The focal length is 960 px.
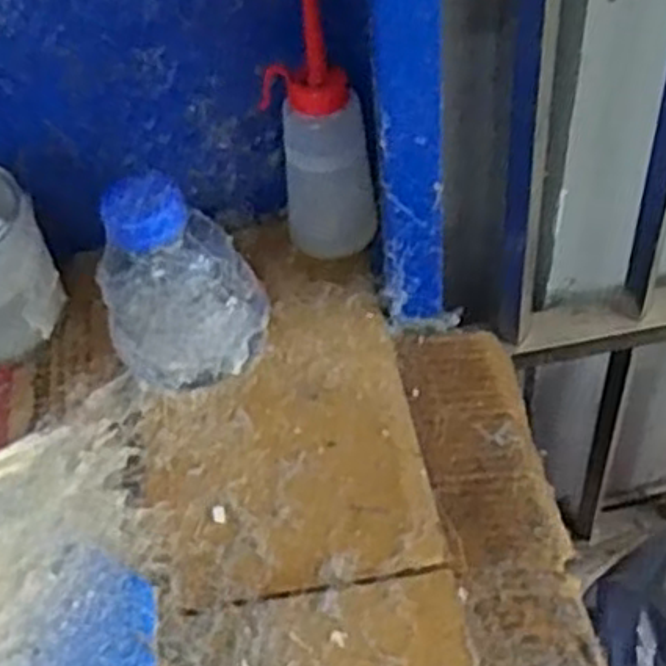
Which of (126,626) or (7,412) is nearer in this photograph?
(126,626)

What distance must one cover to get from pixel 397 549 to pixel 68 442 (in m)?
0.183

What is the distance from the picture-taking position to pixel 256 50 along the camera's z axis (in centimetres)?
50.9

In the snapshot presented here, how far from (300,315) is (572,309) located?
329 mm

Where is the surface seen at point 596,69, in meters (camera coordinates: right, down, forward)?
(0.176, -0.177, 0.646)

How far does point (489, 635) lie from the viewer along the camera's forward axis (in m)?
0.431

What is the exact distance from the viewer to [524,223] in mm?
680

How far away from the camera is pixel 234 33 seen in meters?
0.502

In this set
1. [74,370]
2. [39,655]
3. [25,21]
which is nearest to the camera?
[39,655]

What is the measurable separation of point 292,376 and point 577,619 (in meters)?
0.188

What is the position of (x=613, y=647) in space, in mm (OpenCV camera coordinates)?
(178, 200, 619)

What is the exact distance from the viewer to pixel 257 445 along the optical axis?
495 mm

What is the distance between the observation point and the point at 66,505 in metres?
0.475

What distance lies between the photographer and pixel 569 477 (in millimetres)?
1033

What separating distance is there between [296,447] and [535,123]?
26.9 centimetres

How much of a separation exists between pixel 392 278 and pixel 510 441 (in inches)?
4.14

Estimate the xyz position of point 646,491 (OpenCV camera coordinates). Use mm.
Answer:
(346, 175, 1072)

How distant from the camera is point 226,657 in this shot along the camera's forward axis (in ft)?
1.383

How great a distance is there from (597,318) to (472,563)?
38.4 cm

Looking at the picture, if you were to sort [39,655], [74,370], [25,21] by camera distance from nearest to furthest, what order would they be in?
1. [39,655]
2. [25,21]
3. [74,370]

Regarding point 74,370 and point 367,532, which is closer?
point 367,532

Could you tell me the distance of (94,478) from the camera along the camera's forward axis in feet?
1.596

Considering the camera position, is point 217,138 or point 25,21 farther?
point 217,138
